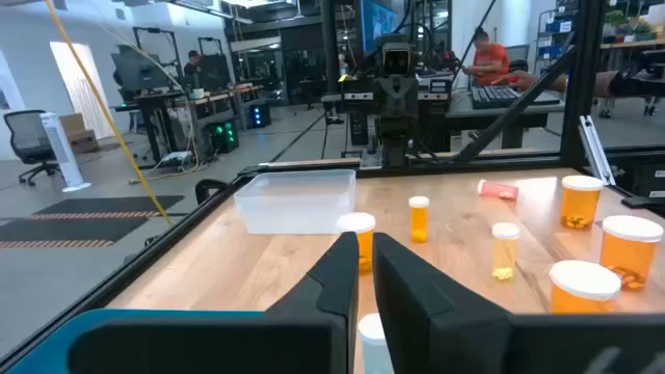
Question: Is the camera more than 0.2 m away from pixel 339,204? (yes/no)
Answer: Yes.

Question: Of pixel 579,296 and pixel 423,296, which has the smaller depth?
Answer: Pixel 423,296, it seems.

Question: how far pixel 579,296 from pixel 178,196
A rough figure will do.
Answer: The distance is about 3.5 m.

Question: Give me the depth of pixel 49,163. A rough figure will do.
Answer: Its depth is about 4.5 m.

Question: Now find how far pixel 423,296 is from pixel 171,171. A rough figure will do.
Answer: Estimated: 4.6 m.

